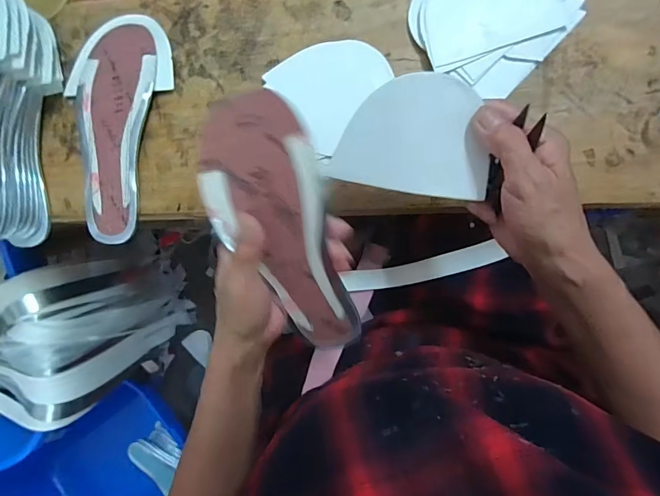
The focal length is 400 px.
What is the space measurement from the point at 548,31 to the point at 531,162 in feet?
0.622

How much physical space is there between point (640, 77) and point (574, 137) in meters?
0.075

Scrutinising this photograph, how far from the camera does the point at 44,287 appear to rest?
535 mm

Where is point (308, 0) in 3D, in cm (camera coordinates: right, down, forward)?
(-2.3, -25.0, 39.7)

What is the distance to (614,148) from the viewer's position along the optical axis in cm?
38.0

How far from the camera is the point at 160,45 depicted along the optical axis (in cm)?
40.3

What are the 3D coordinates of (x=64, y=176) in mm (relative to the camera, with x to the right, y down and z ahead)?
(-292, -79, 419)

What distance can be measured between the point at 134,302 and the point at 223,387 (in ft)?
1.430

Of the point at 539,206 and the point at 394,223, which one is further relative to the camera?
the point at 394,223

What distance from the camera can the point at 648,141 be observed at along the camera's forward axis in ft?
1.245

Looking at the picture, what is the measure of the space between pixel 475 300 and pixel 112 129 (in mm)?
442

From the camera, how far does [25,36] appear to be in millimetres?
353

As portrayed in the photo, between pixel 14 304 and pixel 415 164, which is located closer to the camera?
pixel 415 164

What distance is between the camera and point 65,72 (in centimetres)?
41.2

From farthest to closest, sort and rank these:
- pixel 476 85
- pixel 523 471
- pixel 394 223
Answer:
pixel 394 223 → pixel 476 85 → pixel 523 471

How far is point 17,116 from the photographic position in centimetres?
37.9

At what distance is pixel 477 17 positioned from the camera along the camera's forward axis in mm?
376

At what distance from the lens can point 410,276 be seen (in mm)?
499

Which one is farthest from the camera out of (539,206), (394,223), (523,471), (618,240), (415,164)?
(618,240)

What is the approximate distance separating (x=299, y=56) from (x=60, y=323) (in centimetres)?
48.7

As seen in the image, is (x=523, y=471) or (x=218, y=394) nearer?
(x=523, y=471)

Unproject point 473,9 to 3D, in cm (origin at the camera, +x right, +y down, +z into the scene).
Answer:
(13.2, -22.1, 37.5)

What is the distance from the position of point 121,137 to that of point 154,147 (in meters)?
0.033
